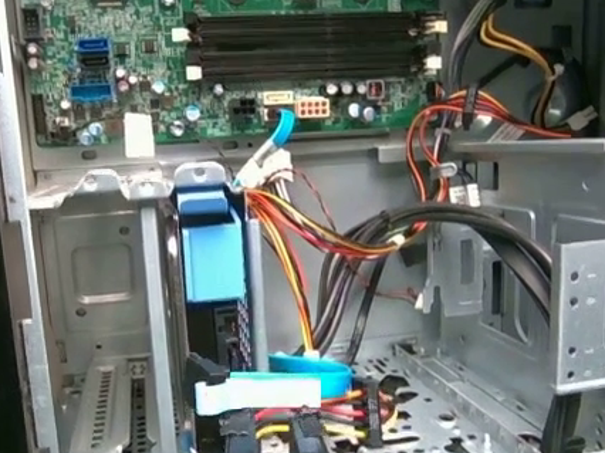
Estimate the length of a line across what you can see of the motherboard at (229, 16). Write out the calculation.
Real size: about 24.1 cm
Opposite edges: (20, 16), (438, 16)
Size in the image = 438 - 20 = 418 px
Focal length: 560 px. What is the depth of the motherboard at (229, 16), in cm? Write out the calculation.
Distance from the camera = focal length * real size / size in the image = 560 * 24.1 / 418 = 32.3 cm
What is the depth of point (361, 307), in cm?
37.6
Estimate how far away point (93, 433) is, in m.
0.265
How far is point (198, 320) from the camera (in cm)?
20.7
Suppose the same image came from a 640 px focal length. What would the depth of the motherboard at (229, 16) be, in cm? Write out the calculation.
Distance from the camera = focal length * real size / size in the image = 640 * 24.1 / 418 = 36.9 cm
